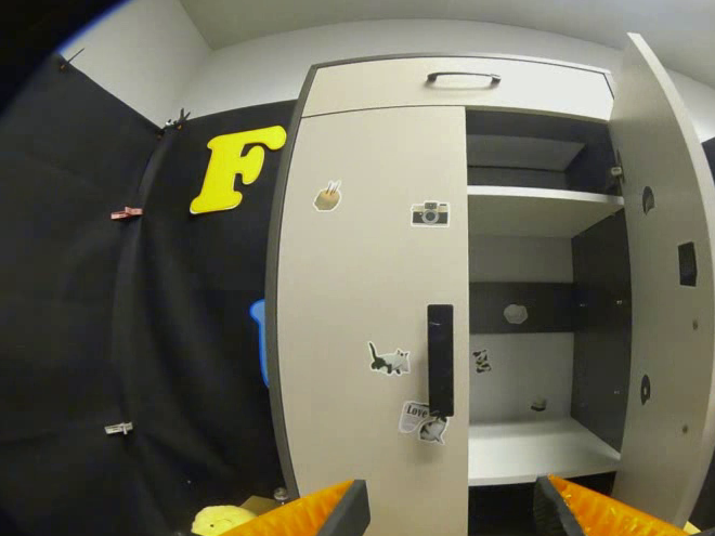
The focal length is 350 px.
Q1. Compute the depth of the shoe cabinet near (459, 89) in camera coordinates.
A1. Roughly 471 millimetres.

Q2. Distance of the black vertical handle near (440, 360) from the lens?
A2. Roughly 367 millimetres.

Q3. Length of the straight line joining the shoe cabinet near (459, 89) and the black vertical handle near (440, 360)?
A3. Roughly 462 millimetres.

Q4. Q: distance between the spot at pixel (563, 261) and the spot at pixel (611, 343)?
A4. Roughly 265 millimetres.

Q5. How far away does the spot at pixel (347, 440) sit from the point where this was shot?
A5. Roughly 414 millimetres.

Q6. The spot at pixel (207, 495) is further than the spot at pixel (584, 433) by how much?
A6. Roughly 367 millimetres.

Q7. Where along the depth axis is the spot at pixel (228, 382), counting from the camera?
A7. Roughly 873 millimetres.

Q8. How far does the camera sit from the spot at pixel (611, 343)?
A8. Roughly 437 millimetres.

